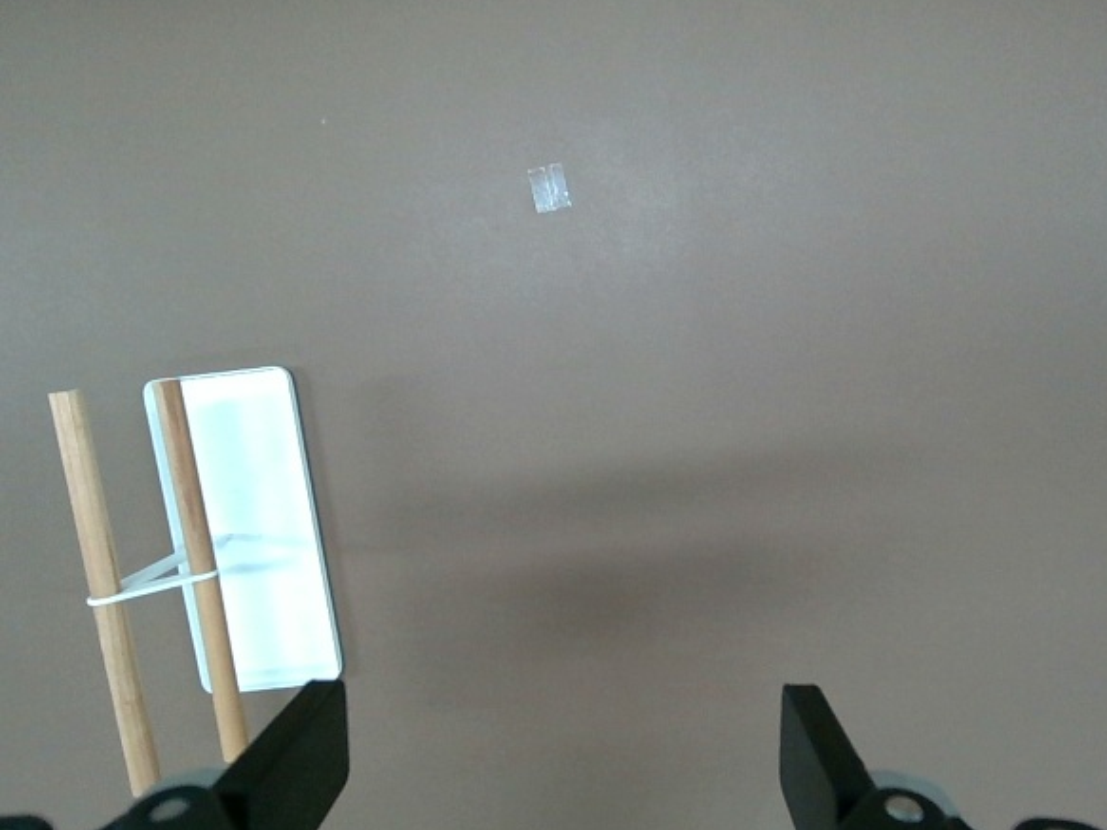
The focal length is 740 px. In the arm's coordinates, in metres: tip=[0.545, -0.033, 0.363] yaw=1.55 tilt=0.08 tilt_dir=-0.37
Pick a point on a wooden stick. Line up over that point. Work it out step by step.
Wooden stick: at (69, 413)
Where the gripper would land: (612, 425)
Gap right in the picture ≈ -0.289 m
Gap up in the picture ≈ 0.035 m
Picture right, in the arm's axes = (cos(yaw), sin(yaw)) = (cos(1.55), sin(1.55)) = (0.021, 1.000)
Picture up, in the arm's axes = (-sin(yaw), cos(yaw)) = (-1.000, 0.021)
Move = gap right · picture right + gap up · picture up = -0.289 · (0.021, 1.000) + 0.035 · (-1.000, 0.021) = (-0.041, -0.288) m
Goal = tip + move = (0.545, -0.033) + (-0.041, -0.288) = (0.504, -0.321) m
Distance to move = √((-0.041)² + (-0.288)²) = 0.291 m
Lined up already (within 0.02 m)? 0.291 ≥ 0.02, so no
